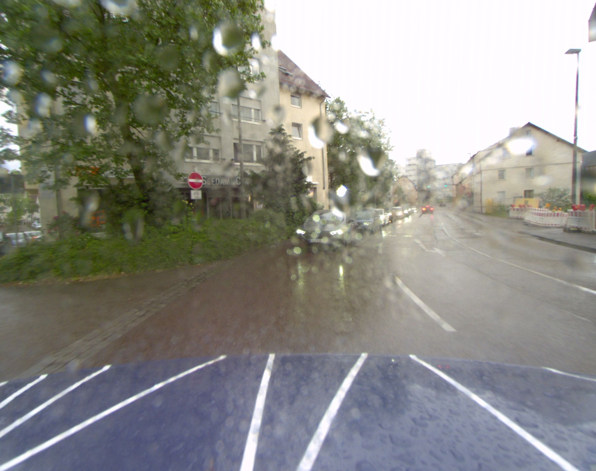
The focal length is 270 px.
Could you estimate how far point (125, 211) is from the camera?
8.21 m

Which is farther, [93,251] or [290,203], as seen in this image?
[290,203]

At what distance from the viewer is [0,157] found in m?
6.37

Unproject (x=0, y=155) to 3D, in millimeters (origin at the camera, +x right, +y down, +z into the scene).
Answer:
(-8022, -2144, 6492)

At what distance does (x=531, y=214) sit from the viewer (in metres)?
22.9

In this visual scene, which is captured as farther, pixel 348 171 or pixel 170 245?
pixel 348 171

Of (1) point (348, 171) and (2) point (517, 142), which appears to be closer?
(1) point (348, 171)

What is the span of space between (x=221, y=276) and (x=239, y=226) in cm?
365

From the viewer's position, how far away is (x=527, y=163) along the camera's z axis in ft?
125

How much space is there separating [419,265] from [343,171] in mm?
29255

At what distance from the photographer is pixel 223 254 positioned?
865 cm

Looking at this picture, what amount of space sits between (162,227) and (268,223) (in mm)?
4848

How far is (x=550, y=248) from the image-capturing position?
1178 centimetres

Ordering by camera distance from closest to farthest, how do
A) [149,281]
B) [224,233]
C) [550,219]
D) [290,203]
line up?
[149,281]
[224,233]
[290,203]
[550,219]

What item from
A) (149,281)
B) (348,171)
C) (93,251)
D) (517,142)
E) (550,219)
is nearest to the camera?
(149,281)

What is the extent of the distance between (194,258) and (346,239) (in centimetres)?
526

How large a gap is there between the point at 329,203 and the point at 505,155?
27694 mm

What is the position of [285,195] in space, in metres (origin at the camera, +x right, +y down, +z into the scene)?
(-0.73, -2.13, 14.35)

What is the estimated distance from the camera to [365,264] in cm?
831

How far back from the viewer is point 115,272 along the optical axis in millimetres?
7011

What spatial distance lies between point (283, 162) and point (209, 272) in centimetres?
715

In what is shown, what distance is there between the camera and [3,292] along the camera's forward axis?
6.37m

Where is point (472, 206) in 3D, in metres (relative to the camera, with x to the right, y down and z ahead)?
(32.63, -5.82, 55.23)
